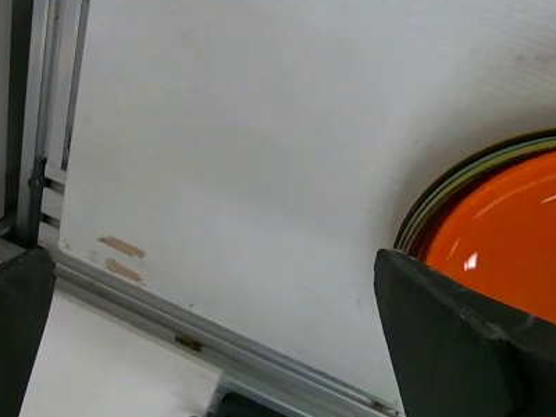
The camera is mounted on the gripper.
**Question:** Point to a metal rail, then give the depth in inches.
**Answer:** (45, 42), 13.0 inches

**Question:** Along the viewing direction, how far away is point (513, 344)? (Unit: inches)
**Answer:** 3.3 inches

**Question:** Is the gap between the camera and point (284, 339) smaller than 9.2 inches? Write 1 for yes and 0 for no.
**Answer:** 0

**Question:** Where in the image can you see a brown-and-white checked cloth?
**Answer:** This photo doesn't show any brown-and-white checked cloth.

